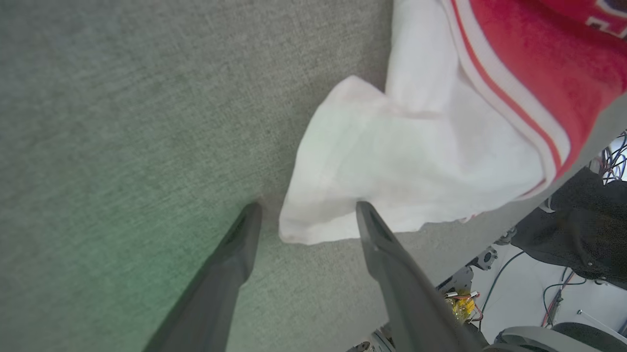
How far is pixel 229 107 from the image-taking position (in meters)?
0.09

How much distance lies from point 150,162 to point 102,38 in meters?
0.04

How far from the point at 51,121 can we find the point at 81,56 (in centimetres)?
2.2

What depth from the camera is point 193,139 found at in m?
0.08

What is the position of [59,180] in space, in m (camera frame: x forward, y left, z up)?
(0.074, 0.082, -0.004)

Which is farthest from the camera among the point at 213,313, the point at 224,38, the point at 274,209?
the point at 274,209

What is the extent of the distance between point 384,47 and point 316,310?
135 mm

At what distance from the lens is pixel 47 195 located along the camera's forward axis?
0.241ft

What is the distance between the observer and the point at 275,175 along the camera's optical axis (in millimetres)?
98

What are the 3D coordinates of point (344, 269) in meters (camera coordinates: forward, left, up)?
(0.127, -0.017, -0.054)

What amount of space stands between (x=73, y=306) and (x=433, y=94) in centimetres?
16.2

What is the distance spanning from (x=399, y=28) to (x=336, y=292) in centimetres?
13.1

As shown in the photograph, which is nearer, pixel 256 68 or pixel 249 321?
pixel 256 68

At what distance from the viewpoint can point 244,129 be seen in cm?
8.9

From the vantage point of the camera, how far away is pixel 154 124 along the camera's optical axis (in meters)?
0.08

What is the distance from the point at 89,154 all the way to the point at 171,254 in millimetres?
45

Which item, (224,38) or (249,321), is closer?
(224,38)

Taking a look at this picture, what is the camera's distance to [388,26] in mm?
97

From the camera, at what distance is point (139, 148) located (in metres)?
0.08

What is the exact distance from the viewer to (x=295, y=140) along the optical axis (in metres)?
0.10

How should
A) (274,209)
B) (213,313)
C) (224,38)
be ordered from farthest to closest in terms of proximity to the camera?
1. (274,209)
2. (224,38)
3. (213,313)

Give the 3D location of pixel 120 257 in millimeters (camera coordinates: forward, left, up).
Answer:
(86, 71, -33)

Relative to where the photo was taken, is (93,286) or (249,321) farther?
(249,321)
